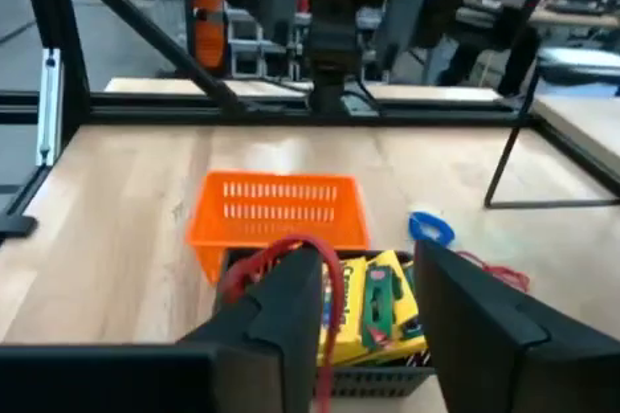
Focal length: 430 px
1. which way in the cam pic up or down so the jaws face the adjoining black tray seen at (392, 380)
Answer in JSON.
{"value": "down"}
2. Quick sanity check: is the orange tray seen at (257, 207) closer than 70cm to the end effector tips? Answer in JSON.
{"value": true}
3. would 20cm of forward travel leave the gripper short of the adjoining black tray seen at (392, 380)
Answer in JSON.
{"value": false}
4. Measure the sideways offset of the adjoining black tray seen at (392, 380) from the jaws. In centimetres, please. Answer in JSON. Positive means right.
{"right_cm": 3.4}
